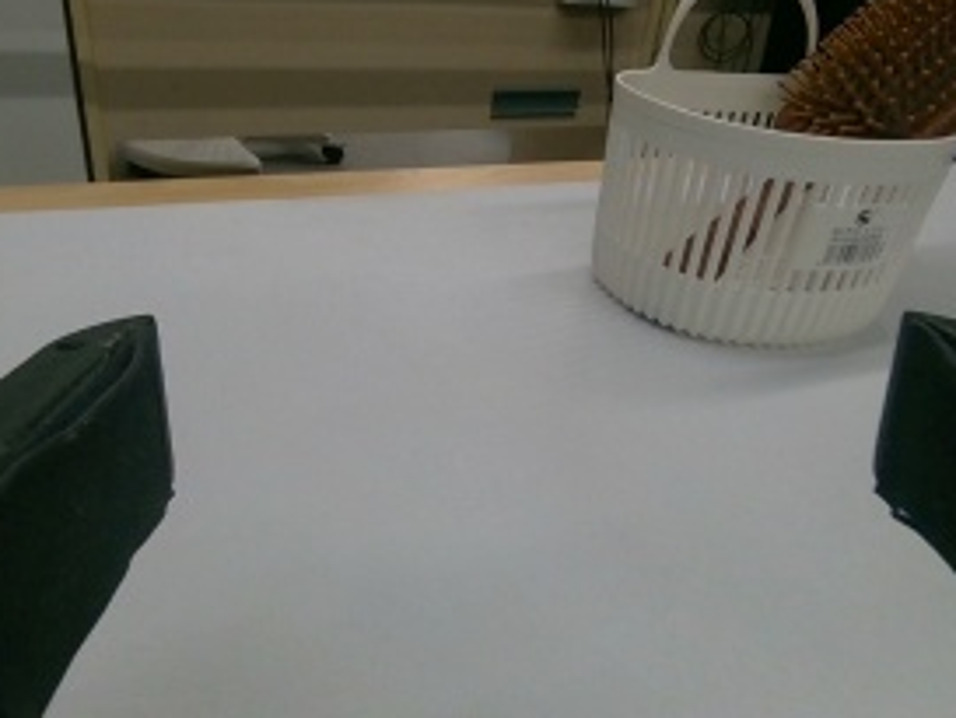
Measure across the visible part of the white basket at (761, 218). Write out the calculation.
True size ≈ 15.9 cm
Edges: (624, 70), (892, 285)
Size in the image = √((892 − 624)² + (285 − 70)²) = 344 px
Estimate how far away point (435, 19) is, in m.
1.485
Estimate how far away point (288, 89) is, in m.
1.465
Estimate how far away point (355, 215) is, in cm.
44.8
